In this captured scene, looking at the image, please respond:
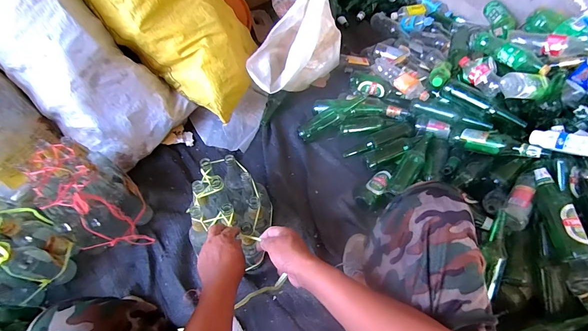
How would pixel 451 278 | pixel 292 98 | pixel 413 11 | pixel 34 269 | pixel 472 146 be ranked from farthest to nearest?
pixel 413 11 → pixel 292 98 → pixel 472 146 → pixel 34 269 → pixel 451 278

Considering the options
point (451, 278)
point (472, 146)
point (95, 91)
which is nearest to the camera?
point (451, 278)

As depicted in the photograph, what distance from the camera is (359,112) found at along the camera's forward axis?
1.120 metres

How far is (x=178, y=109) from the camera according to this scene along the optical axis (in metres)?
1.044

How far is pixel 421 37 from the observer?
131.6cm

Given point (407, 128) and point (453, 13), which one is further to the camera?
point (453, 13)

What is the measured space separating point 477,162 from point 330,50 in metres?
0.636

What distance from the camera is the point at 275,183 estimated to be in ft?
3.302

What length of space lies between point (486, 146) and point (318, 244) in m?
0.591

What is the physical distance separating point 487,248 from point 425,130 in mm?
422

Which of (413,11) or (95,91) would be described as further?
(413,11)

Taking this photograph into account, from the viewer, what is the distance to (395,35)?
1.360 metres

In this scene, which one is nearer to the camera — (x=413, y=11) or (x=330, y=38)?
(x=330, y=38)

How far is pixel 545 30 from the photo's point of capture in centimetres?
99.3

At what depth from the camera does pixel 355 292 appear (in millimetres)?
427

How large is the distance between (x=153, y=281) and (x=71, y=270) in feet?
0.797

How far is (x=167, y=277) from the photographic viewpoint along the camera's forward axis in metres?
0.843

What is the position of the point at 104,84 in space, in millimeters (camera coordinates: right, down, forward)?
(-546, -233, 886)

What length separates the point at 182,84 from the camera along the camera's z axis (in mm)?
1011

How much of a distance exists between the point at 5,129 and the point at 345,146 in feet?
3.284

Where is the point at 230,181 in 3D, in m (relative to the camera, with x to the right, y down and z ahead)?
(-0.172, 0.044, 0.836)

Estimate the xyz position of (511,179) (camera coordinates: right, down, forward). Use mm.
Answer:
(625, 41, 875)

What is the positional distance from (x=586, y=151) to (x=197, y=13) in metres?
1.130
